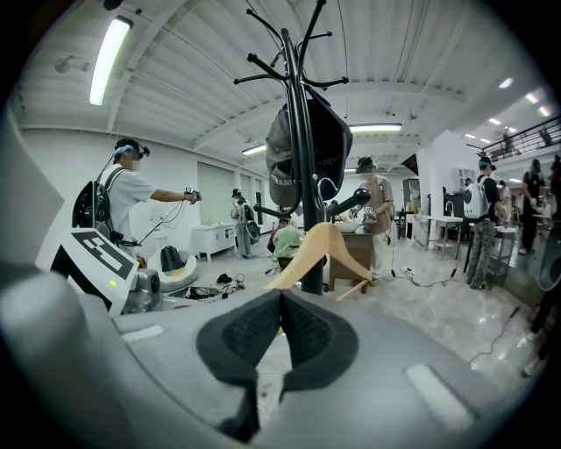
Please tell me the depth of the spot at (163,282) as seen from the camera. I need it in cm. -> 138.8 centimeters
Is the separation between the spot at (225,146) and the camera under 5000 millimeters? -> yes
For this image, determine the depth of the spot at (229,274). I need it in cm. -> 220.6 centimeters
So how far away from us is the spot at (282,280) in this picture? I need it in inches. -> 5.8 inches
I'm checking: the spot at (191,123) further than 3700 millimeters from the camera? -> no
